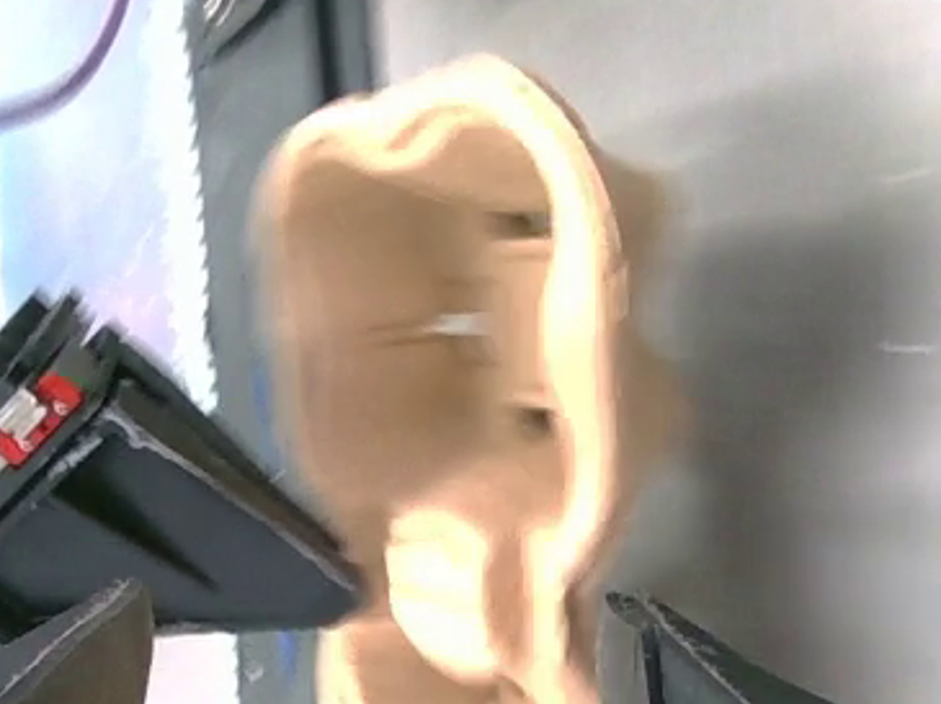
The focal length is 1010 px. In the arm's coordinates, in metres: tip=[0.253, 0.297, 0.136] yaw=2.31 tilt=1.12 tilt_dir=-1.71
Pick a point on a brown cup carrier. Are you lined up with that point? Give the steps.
Brown cup carrier: at (478, 408)
Spot straight below the gripper: (827, 546)
Offset right in the picture ~ -0.071 m
Offset up in the picture ~ 0.029 m
Picture right, in the arm's axes = (cos(yaw), sin(yaw)) = (cos(2.31), sin(2.31)) = (-0.674, 0.739)
Picture up, in the arm's axes = (-sin(yaw), cos(yaw)) = (-0.739, -0.674)
Move = offset right * picture right + offset up * picture up = -0.071 * (-0.674, 0.739) + 0.029 * (-0.739, -0.674) = (0.026, -0.072) m
Goal = tip + move = (0.253, 0.297) + (0.026, -0.072) = (0.279, 0.225) m
Length of the move = sqrt(0.026**2 + (-0.072)**2) = 0.077 m
Lined up (within 0.02 m)? 0.077 >= 0.02, so no
